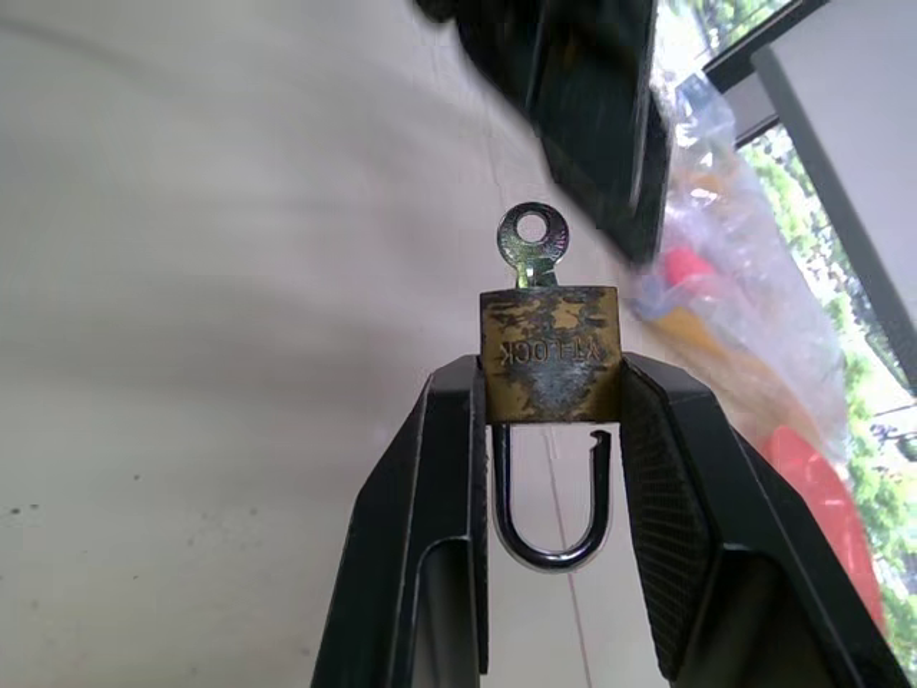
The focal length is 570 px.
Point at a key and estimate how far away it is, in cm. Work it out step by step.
Location: (530, 248)
Endpoints: (497, 245), (568, 245)
Apparent size = 568 - 497 = 71 px
Real size ≈ 1.4 cm
Depth = focal length * real size / apparent size = 570 * 1.4 / 71 = 11.2 cm
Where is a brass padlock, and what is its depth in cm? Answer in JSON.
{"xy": [552, 351], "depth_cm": 9.7}
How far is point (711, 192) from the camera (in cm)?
44.3
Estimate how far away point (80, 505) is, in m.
0.139
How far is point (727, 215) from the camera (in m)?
0.441
